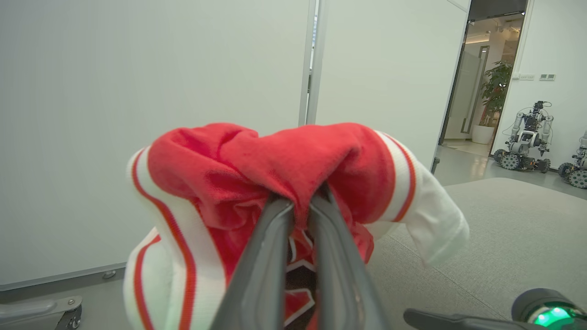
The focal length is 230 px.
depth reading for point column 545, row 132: 2.869 metres
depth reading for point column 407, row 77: 1.146 metres
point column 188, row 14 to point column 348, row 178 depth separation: 0.523 metres
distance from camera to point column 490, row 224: 0.581 metres
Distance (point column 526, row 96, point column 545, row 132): 0.643 metres
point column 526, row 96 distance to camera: 3.166 metres
